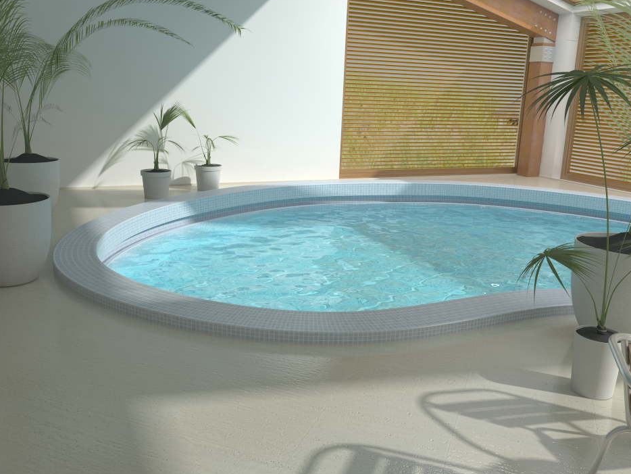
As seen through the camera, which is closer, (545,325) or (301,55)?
(545,325)

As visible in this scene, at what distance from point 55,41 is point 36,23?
31 cm

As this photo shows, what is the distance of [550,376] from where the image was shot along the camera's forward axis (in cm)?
340

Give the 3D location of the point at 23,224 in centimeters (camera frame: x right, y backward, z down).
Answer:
(-212, -433, -9)

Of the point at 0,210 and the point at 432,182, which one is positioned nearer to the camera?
the point at 0,210

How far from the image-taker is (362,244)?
23.6 feet

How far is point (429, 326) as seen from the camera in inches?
152

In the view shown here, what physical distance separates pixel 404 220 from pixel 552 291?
4.11 m

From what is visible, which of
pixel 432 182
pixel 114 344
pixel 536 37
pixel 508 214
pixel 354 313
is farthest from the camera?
pixel 536 37

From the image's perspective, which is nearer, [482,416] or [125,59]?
[482,416]

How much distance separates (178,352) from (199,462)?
3.56ft

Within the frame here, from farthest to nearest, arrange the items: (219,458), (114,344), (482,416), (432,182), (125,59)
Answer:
(432,182)
(125,59)
(114,344)
(482,416)
(219,458)

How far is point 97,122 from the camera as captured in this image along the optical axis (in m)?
8.57

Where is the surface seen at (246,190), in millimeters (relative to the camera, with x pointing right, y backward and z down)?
(-996, -8597, -671)

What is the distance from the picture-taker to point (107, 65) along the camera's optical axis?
844cm

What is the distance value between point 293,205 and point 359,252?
2727mm

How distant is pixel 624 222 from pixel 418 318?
256 inches

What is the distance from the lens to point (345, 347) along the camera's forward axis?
3.66 meters

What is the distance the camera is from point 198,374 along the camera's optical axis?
3249 millimetres

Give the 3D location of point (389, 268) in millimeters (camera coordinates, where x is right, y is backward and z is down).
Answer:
(771, -6260, 324)

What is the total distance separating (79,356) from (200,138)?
6250 millimetres

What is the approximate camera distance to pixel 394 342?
377cm

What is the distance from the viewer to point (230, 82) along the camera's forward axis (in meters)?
9.24
